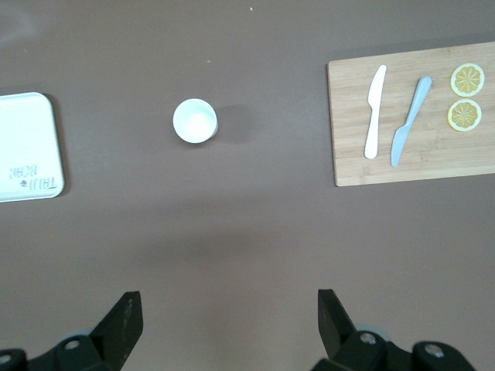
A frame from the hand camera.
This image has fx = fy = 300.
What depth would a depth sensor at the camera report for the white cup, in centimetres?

55.7cm

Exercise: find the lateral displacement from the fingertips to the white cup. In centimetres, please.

8.6cm left

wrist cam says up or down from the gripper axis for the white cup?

Up

